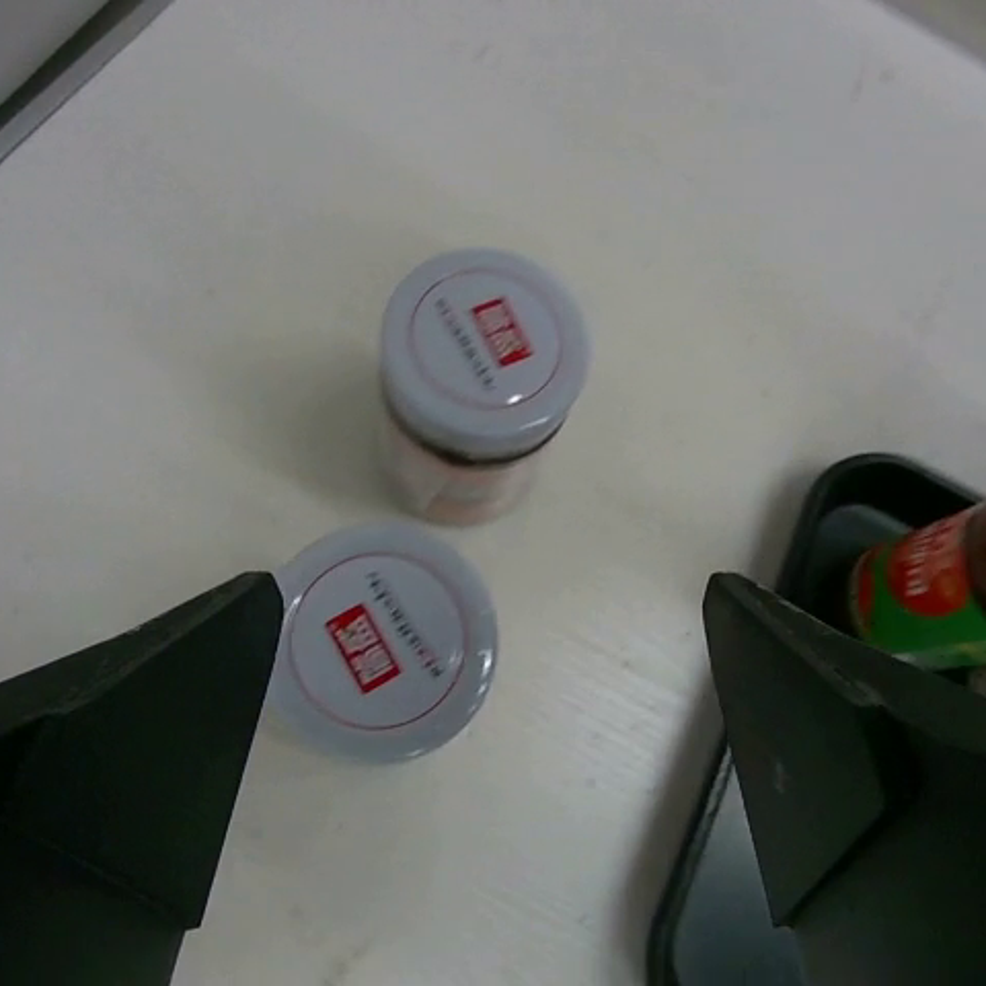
For alignment with the dark tray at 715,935, the direction of travel is right.
To be level with the short white-lidded jar at 485,344, the gripper must still advance 104 mm.
Taken left-right from the claw, the short white-lidded jar at 485,344 is located 4 mm to the left.
